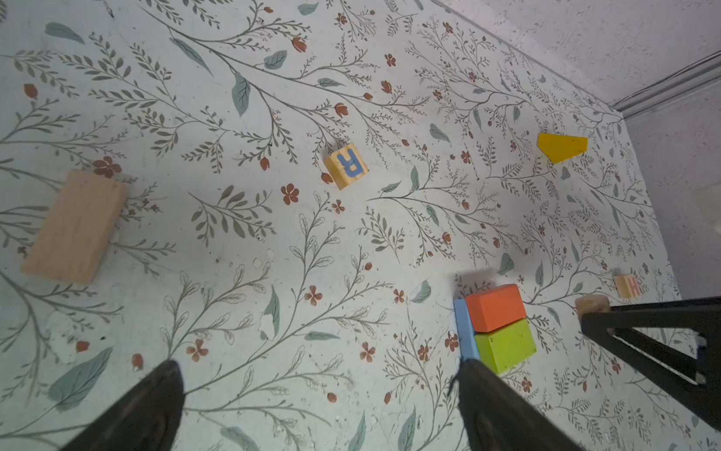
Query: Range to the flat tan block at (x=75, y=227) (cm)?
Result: 14.9 centimeters
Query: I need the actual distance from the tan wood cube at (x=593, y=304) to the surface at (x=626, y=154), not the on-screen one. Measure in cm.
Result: 53.4 centimeters
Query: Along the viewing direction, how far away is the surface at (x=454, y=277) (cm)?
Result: 31.7 centimeters
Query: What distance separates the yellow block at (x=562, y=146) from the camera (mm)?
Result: 461 millimeters
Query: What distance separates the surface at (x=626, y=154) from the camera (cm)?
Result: 63.9 centimeters
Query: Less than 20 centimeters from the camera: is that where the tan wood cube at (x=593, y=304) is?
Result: no
